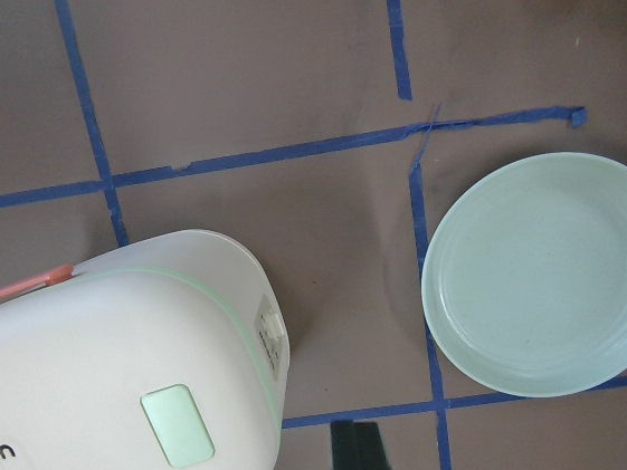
Q: teleop here, will the green button fit between the pads at 5 cm open? Write 1 for yes and 0 for no.
A: 1
